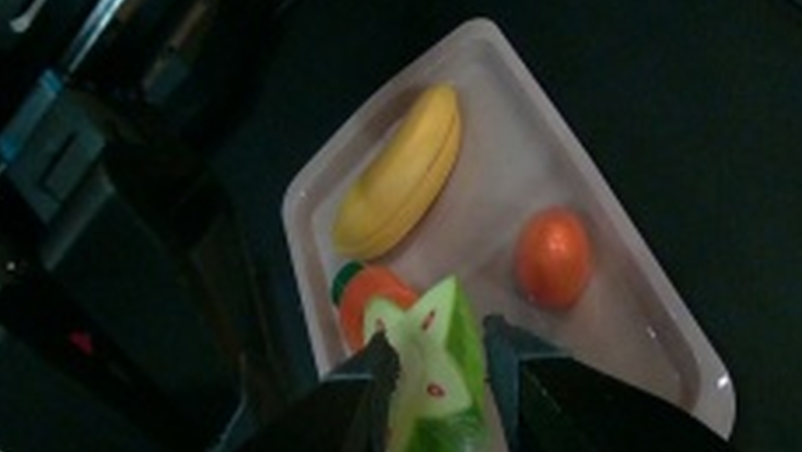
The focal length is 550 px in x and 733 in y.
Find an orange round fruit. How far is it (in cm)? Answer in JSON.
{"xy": [558, 257], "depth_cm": 21.9}
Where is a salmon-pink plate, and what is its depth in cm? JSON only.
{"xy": [635, 345], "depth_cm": 22.0}
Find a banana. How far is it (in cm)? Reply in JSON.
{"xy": [408, 162], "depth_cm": 26.9}
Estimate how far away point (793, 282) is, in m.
0.20
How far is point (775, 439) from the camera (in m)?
0.19
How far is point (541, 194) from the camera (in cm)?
26.1
